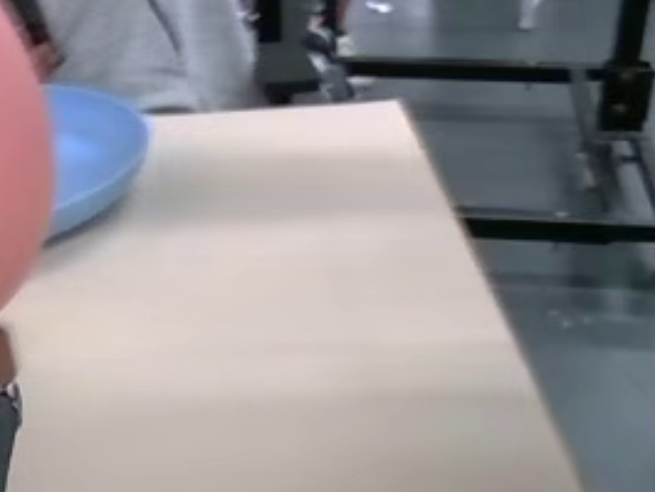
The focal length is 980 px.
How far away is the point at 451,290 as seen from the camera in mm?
452

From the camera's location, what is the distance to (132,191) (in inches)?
21.76

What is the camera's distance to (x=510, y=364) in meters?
0.398

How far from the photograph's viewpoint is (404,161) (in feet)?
1.919

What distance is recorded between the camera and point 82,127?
60.4 cm

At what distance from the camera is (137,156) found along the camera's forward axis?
1.733 feet

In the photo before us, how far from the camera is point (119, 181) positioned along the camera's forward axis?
0.514 meters

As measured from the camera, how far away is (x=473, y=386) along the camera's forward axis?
0.384 metres
